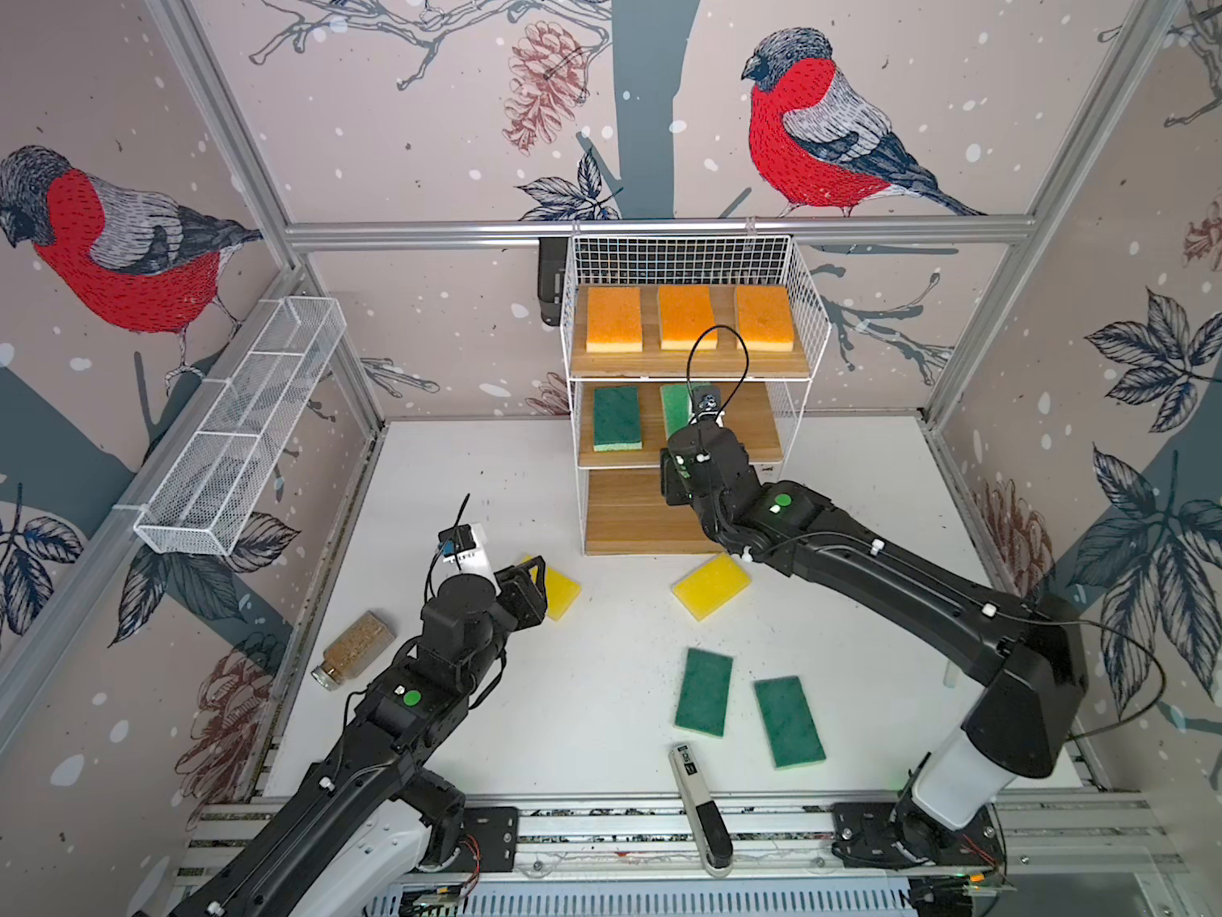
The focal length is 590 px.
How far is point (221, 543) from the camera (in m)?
0.651
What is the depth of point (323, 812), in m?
0.473
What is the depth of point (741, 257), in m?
0.804
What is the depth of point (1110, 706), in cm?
82.3
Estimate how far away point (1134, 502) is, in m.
0.766
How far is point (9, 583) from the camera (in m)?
0.547
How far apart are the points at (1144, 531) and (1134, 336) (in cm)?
25.1
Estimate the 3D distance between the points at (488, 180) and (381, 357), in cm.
43.6
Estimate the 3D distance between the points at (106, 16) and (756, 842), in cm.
128.8
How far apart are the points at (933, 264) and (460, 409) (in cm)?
95.0
